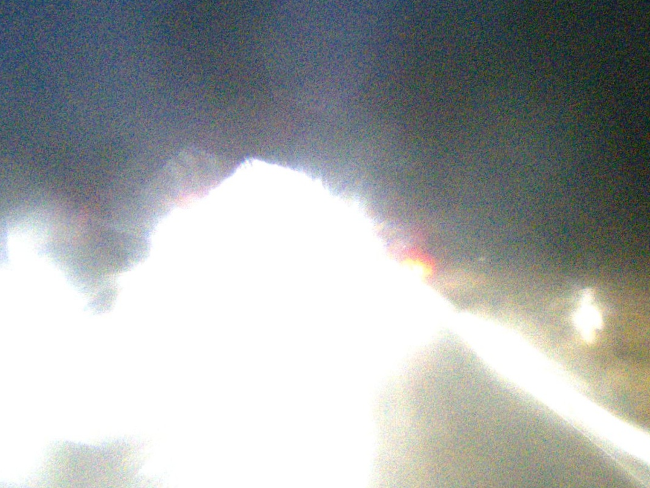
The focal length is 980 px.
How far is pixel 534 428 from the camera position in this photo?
837 cm

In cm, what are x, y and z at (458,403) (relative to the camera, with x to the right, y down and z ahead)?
(134, 152, 970)

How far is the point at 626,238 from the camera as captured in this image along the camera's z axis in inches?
906

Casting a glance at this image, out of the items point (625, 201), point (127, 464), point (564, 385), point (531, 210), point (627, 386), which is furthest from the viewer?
point (531, 210)

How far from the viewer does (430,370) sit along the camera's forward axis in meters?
12.9

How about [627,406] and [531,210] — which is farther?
[531,210]

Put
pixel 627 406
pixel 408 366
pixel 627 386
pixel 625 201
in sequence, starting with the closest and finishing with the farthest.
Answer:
pixel 627 406 → pixel 627 386 → pixel 408 366 → pixel 625 201

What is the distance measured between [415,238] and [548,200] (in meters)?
16.8

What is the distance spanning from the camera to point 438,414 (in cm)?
927

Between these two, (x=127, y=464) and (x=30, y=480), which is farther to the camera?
(x=127, y=464)

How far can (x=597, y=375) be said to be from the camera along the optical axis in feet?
34.5

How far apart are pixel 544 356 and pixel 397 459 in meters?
6.16

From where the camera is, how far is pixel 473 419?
350 inches

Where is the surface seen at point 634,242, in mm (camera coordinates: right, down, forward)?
(7169, -46, 22183)

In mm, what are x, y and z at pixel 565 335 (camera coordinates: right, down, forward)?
(3108, 1125, 12438)

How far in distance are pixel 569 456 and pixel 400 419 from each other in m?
1.84

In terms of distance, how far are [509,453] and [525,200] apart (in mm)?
36346

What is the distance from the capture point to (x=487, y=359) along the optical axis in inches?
557

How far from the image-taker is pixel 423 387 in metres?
11.0

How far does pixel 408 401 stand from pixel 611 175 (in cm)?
1939

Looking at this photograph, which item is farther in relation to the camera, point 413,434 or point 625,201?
point 625,201

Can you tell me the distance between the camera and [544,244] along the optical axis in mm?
30015

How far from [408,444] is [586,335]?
17.6ft
